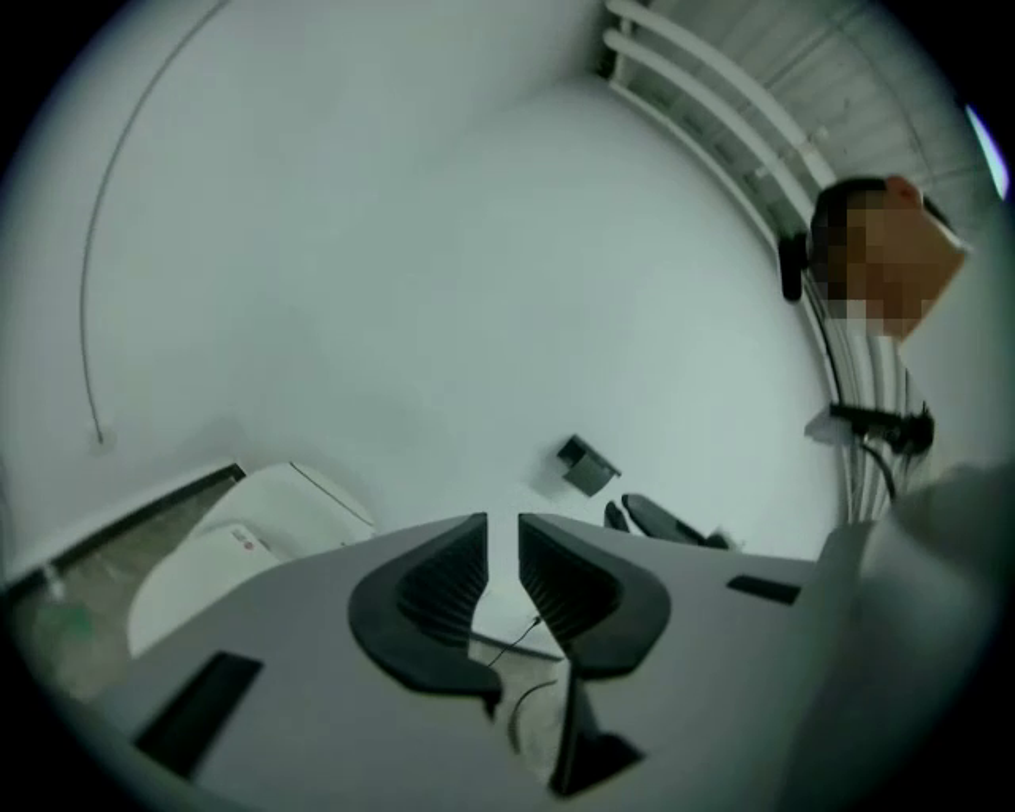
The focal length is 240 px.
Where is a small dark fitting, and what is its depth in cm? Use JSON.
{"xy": [587, 465], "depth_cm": 70.2}
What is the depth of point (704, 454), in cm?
83.5
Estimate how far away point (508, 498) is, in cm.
78.6
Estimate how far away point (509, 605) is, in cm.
84.7
